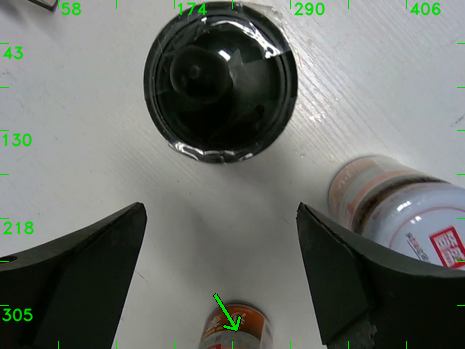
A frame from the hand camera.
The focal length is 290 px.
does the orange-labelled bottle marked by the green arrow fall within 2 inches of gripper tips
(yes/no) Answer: No.
